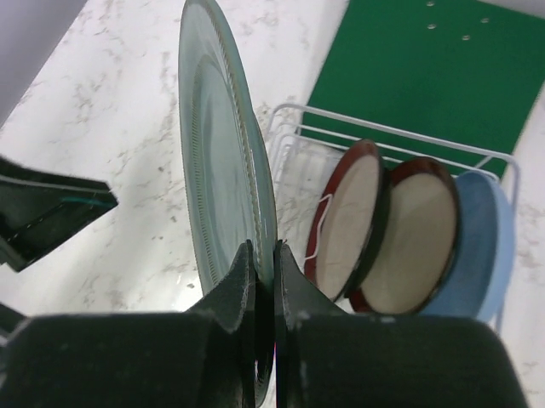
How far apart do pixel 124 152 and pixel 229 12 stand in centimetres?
31.3

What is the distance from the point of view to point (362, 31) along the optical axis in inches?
20.16

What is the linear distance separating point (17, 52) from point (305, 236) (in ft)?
1.988

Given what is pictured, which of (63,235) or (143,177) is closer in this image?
(63,235)

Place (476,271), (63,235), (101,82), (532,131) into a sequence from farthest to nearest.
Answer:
(101,82)
(532,131)
(476,271)
(63,235)

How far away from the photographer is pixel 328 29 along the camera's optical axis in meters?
0.578

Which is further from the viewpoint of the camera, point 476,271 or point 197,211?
point 476,271

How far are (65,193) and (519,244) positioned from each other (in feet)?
1.884

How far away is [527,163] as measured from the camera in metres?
0.509

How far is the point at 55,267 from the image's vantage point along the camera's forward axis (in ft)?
1.635

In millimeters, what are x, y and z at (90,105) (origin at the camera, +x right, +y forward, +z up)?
(-306, 561, 168)

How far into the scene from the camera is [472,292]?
0.291 metres

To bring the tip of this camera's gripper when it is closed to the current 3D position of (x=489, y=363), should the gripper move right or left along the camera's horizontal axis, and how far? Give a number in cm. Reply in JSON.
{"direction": "right", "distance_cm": 2.3}

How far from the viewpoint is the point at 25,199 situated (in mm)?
249

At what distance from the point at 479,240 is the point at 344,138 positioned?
0.844 feet

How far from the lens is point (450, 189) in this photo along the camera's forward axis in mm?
323

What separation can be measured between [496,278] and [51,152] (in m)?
0.631

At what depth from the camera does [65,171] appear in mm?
535

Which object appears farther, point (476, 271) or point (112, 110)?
point (112, 110)

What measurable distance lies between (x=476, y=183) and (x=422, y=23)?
0.289 metres

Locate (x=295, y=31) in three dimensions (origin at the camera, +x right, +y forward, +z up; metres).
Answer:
(0.042, 0.580, 0.305)

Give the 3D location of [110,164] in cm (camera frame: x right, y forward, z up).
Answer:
(-25.9, 53.4, 6.5)

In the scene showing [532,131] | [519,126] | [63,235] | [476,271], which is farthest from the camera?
[532,131]

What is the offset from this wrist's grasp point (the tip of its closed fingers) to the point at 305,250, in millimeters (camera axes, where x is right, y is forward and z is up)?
(52, 341, -46)

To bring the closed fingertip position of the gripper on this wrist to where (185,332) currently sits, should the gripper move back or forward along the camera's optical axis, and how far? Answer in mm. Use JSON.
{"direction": "back", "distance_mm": 115}

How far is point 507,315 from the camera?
45.9cm

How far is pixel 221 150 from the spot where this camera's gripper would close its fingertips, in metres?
0.092
